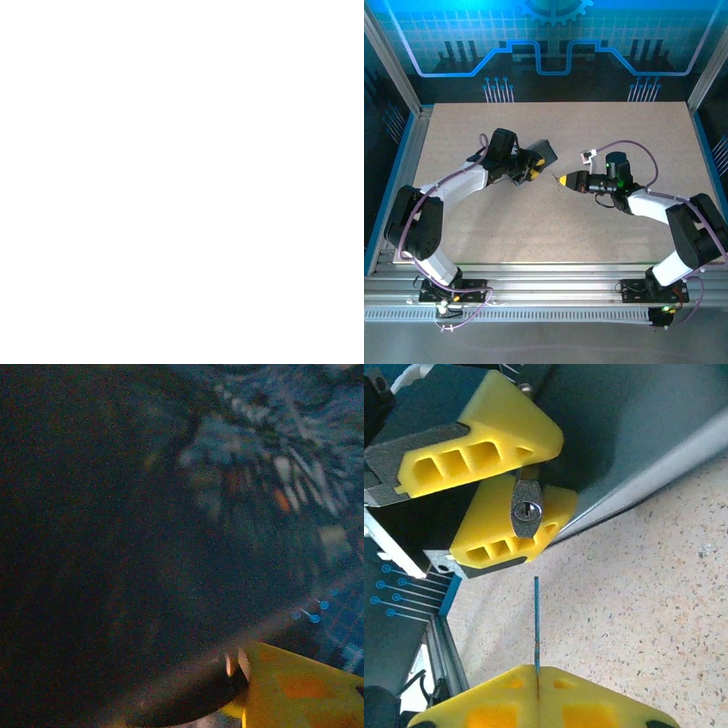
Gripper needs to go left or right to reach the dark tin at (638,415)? right
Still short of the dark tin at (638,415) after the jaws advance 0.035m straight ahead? Yep.
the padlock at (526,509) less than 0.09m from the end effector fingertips Yep.
